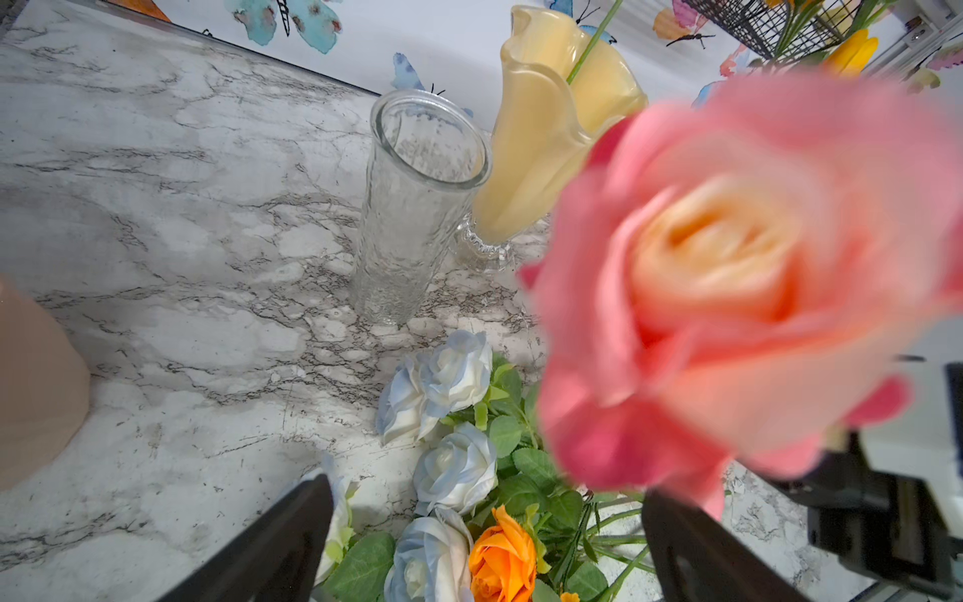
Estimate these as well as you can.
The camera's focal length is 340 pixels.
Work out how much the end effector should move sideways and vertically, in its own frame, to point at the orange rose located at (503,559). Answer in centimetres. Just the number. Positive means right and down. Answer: [1.1, 15.6]
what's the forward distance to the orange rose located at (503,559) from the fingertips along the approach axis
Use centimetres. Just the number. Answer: 6.8
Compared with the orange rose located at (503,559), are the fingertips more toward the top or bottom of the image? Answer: top
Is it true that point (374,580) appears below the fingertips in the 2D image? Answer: yes
